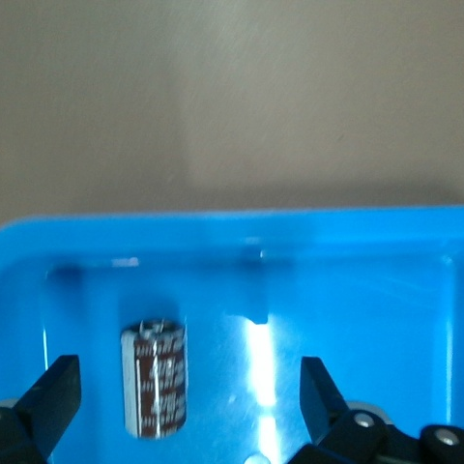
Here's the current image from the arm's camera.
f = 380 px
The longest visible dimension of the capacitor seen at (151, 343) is 2 inches.
